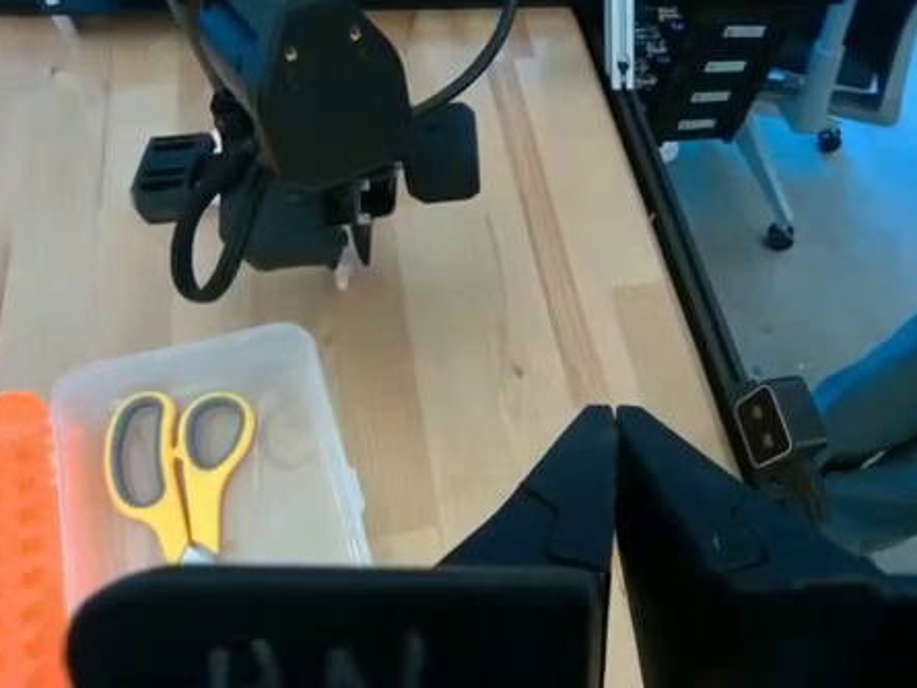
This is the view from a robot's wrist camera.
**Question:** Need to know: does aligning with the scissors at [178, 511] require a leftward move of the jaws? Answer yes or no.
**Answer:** yes

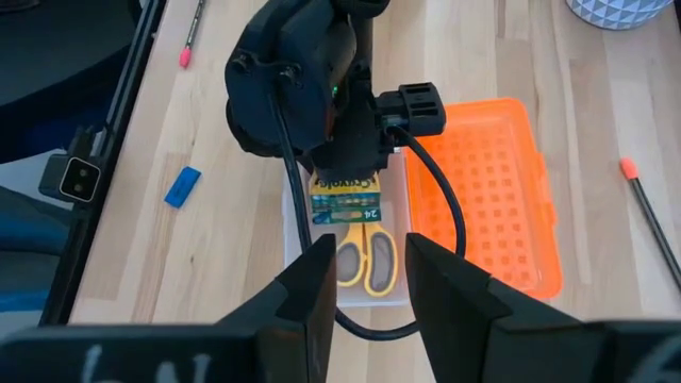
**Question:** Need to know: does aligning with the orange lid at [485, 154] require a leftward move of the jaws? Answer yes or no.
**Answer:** no

